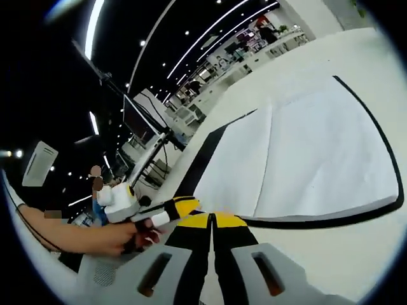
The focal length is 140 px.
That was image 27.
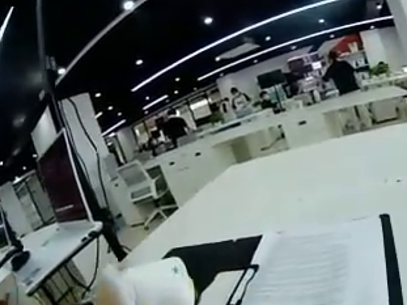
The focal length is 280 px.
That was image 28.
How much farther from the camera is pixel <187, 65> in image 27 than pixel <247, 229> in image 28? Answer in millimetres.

4225

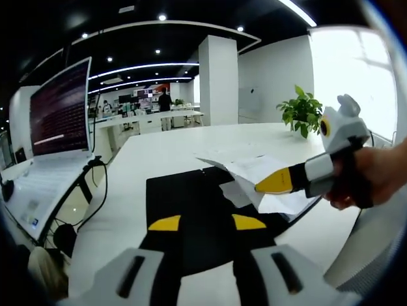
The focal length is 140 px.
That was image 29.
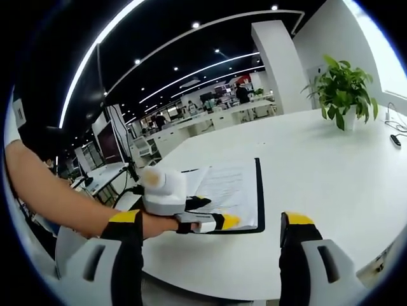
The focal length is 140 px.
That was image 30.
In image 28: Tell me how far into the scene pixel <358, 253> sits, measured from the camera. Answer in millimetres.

306

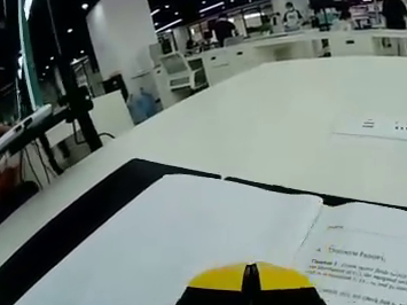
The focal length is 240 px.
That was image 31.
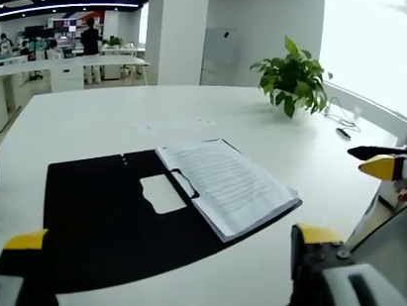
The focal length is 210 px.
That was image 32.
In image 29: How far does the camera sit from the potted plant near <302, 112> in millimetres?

722

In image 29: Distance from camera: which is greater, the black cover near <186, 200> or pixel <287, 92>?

pixel <287, 92>

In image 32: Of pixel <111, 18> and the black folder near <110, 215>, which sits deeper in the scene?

pixel <111, 18>

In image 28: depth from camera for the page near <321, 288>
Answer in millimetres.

277

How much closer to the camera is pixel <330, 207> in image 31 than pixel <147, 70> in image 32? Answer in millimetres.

2833

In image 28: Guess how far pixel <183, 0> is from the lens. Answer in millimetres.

3704

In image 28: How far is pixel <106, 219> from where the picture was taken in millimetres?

739

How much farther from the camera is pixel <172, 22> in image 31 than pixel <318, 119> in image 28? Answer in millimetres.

2847

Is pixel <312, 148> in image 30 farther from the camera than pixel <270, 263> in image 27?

yes

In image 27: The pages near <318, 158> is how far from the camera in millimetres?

124

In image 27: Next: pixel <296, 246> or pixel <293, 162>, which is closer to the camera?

pixel <296, 246>

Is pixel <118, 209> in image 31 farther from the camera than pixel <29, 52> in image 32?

no

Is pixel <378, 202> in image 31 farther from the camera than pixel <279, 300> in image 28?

no

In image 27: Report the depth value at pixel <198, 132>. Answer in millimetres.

685

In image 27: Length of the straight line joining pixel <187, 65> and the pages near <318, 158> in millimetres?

6177

